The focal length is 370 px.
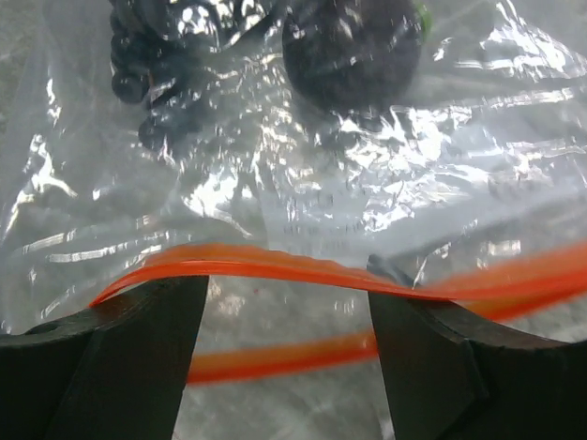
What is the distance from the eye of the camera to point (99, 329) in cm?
7.5

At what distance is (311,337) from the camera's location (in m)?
0.192

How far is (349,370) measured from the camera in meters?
0.188

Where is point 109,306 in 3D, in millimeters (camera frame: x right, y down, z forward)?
(-46, 21, 92)

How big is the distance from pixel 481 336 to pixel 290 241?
13.6 centimetres

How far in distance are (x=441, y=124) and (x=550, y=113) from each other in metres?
0.061

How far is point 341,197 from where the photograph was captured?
0.659 feet

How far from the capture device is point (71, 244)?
0.208 meters

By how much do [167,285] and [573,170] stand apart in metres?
0.212

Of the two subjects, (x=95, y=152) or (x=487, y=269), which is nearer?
(x=487, y=269)

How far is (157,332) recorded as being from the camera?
97 mm

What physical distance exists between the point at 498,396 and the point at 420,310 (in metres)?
0.035

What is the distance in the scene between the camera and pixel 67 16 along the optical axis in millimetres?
228

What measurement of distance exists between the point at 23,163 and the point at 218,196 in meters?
0.118

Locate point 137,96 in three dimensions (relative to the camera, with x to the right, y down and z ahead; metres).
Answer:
(-0.087, -0.069, 0.205)

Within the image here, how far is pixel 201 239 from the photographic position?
203 mm

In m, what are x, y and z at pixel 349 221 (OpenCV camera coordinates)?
(0.030, 0.001, 0.199)

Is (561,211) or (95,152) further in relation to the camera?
(95,152)

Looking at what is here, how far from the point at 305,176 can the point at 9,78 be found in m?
0.191

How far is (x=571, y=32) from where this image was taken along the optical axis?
0.205m
